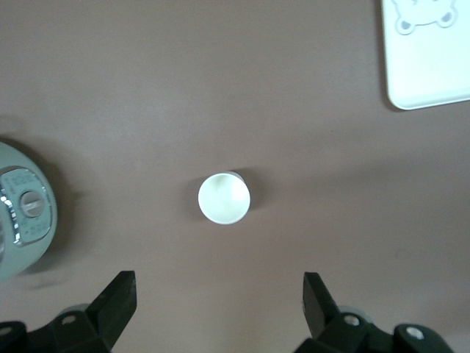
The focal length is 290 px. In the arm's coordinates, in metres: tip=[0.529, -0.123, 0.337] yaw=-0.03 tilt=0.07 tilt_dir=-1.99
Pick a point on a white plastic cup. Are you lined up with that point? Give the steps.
White plastic cup: at (219, 198)
Going straight down, the gripper lands at: (236, 189)
Error right in the image ≈ -0.028 m
Error up in the image ≈ -0.013 m
Image right, in the arm's axes = (cos(yaw), sin(yaw)) = (cos(-0.03), sin(-0.03)) = (1.000, -0.030)
Image up, in the arm's axes = (-sin(yaw), cos(yaw)) = (0.030, 1.000)
Move = error right · image right + error up · image up = -0.028 · (1.000, -0.030) + (-0.013) · (0.030, 1.000) = (-0.028, -0.012) m
New position = tip + move = (0.529, -0.123) + (-0.028, -0.012) = (0.501, -0.135) m
Distance to move = √((-0.028)² + (-0.012)²) = 0.030 m
Lined up (within 0.02 m)? 0.030 ≥ 0.02, so no
